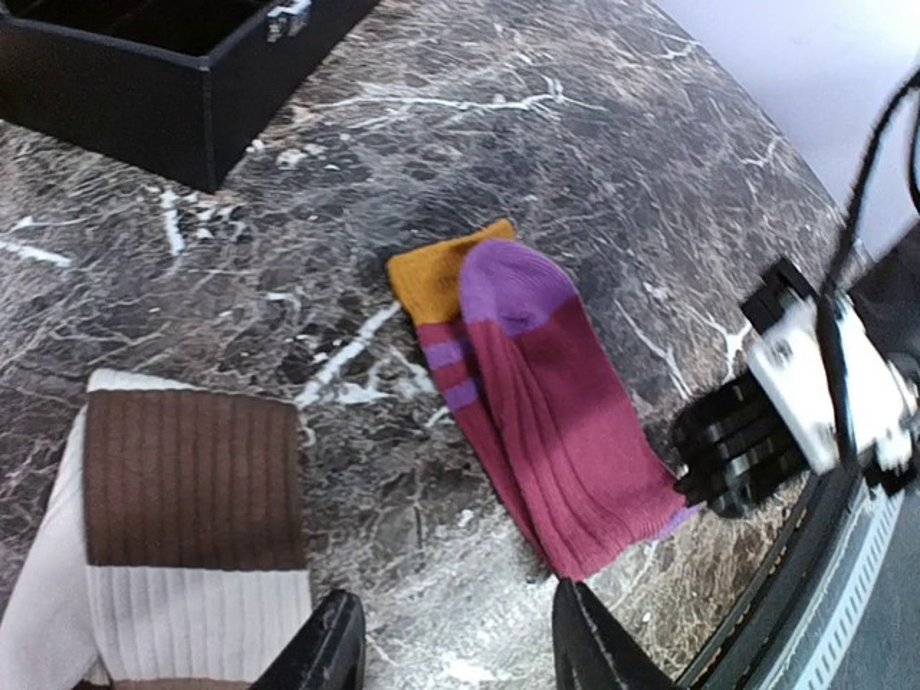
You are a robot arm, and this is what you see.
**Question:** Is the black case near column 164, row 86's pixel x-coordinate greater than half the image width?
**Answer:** No.

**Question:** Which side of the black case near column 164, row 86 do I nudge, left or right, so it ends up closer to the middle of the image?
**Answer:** Left.

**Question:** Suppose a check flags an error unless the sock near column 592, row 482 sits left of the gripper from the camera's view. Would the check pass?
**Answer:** No.

